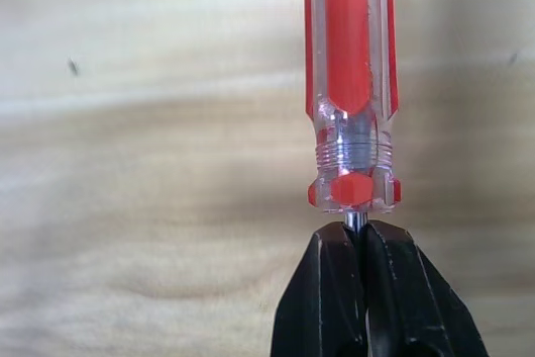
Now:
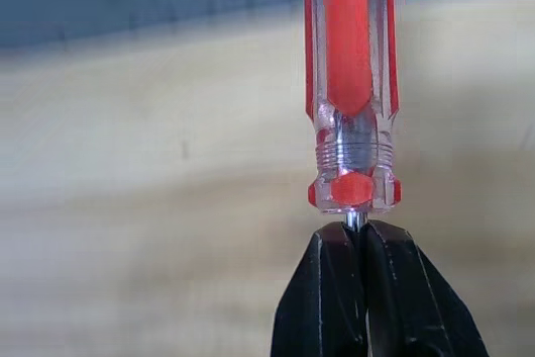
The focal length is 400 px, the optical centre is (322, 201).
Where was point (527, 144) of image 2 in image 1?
[522, 53]
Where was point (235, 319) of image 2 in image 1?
[145, 277]
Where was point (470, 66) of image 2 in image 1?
out of view
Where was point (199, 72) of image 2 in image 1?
out of view
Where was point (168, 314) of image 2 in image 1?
[58, 272]
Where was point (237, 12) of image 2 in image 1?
out of view
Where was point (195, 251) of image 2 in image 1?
[92, 191]
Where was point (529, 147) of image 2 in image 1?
[524, 57]
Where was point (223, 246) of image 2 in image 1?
[129, 184]
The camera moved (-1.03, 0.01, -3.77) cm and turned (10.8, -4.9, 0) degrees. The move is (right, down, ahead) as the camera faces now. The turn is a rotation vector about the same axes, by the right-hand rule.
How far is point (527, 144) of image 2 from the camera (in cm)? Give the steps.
In image 1: (522, 53)
Lens distortion: small
With the camera's turn undone = (522, 53) rotated by (-10.8, 4.9, 0) degrees = (555, 129)
Disparity in x = 555 − 527 = 28 px
Pixels from centre = 555 − 322 = 233 px
Depth = (focal length × move right − pixels from centre × move ahead) ÷ disparity = (400 × (-1.03) − 233 × (-3.77)) ÷ 28 = (-412 − (-878.41)) ÷ 28 = 466.41 ÷ 28 = 16.7 cm
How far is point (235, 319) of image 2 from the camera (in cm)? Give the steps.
In image 1: (145, 277)
Lens distortion: small
With the camera's turn undone = (145, 277) rotated by (-10.8, 4.9, 0) degrees = (176, 355)
Disparity in x = 176 − 235 = -59 px
Pixels from centre = 176 − 322 = -146 px
Depth = (focal length × move right − pixels from centre × move ahead) ÷ disparity = (400 × (-1.03) − (-146) × (-3.77)) ÷ (-59) = (-412 − 550.42) ÷ (-59) = -962.42 ÷ (-59) = 16.3 cm
